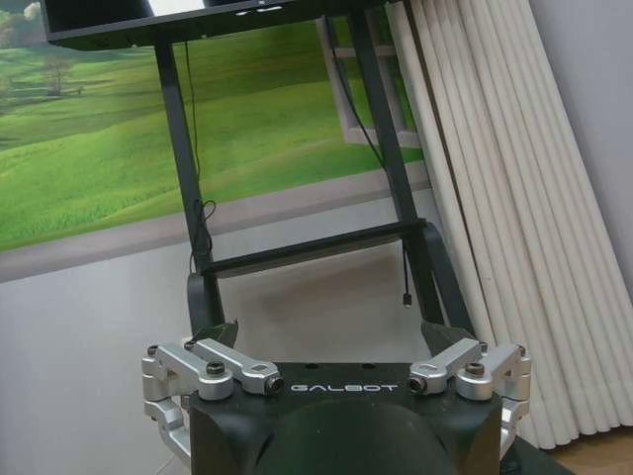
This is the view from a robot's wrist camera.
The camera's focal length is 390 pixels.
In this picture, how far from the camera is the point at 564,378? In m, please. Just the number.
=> 0.888
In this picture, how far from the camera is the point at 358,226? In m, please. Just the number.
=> 1.063
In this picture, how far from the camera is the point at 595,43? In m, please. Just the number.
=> 0.878
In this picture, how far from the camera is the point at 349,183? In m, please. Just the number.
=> 1.076
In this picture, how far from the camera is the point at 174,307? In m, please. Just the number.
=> 1.035
